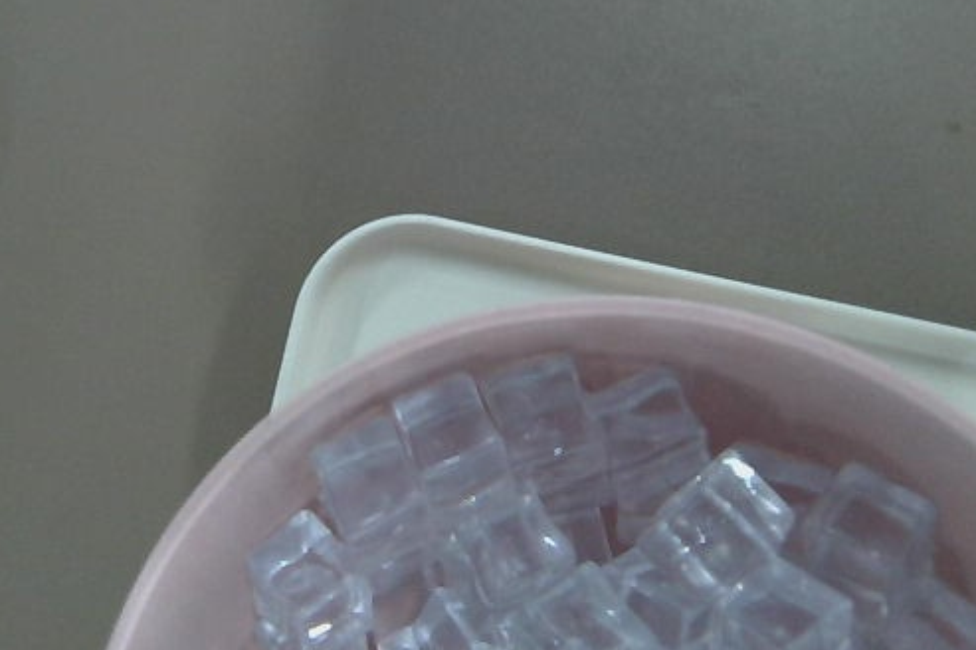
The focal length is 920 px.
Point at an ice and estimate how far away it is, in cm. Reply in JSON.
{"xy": [784, 623], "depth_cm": 19.4}
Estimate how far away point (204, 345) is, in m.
0.28
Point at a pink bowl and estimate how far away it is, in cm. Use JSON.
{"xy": [780, 385], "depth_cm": 19.2}
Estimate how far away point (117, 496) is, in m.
0.28
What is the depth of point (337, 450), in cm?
20.3
